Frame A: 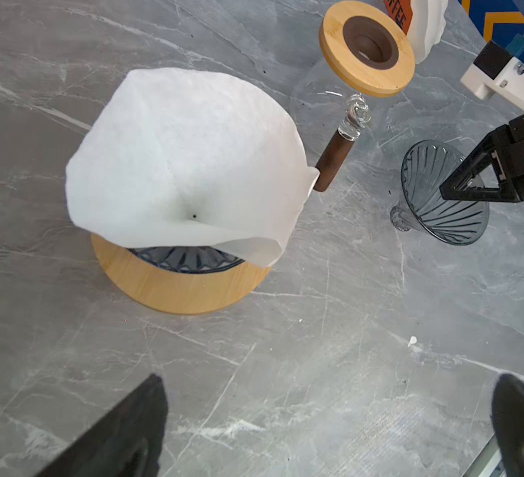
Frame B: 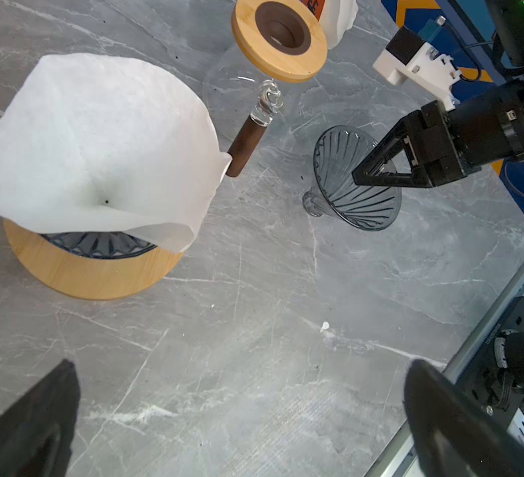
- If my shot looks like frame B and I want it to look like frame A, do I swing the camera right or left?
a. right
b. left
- b
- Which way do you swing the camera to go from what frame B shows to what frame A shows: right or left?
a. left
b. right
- a
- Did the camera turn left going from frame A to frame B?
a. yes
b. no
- b
